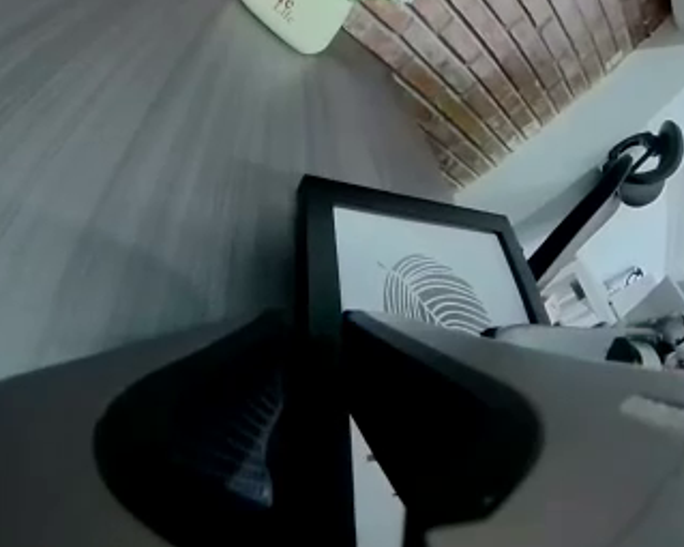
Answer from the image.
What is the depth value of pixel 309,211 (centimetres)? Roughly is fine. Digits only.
15

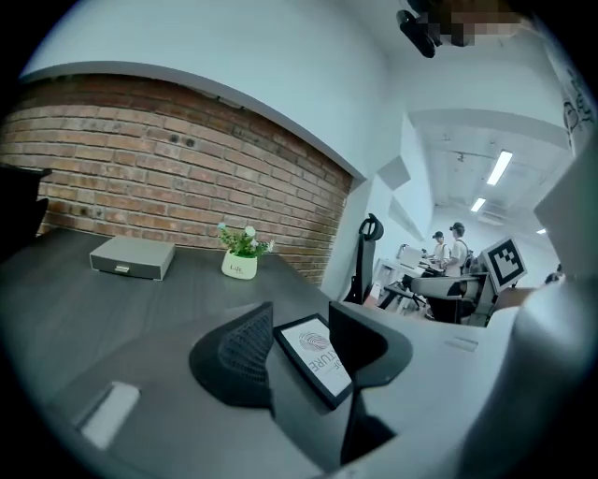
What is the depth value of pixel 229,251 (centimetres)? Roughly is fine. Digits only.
47

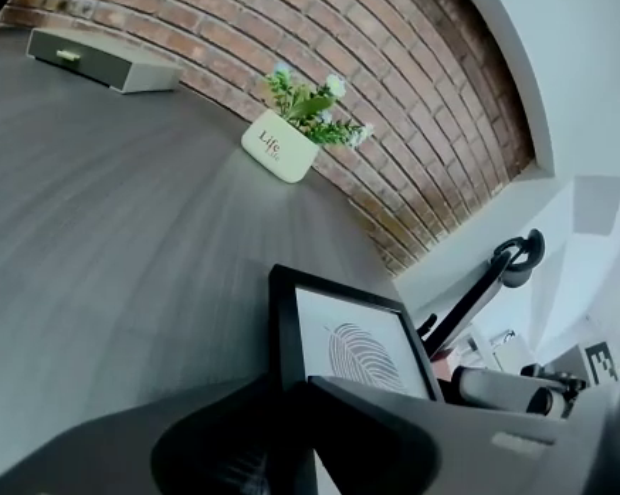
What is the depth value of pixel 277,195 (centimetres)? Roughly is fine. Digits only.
29

